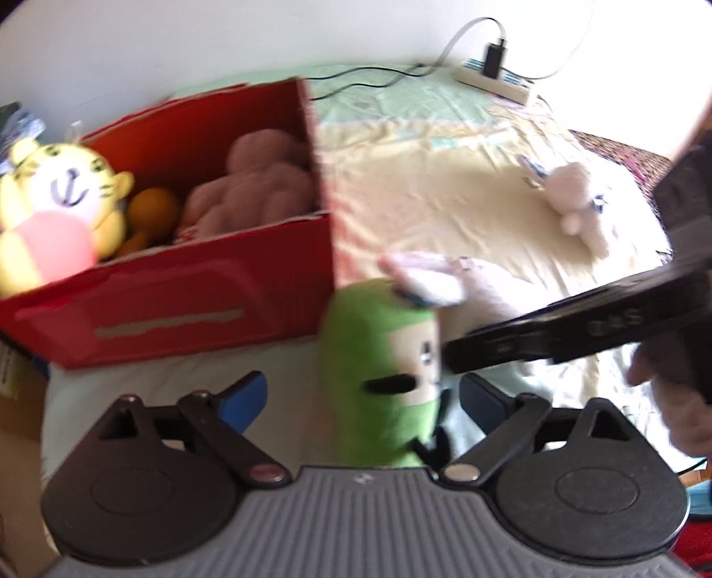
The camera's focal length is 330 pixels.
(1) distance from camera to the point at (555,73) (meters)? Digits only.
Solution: 0.580
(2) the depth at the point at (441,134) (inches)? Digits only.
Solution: 16.6
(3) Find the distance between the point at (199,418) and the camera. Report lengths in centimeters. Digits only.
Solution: 7.7
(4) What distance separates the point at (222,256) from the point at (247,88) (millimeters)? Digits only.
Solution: 185
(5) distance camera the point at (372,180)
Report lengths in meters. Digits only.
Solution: 0.359
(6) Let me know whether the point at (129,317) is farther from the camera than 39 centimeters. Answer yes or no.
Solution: No.
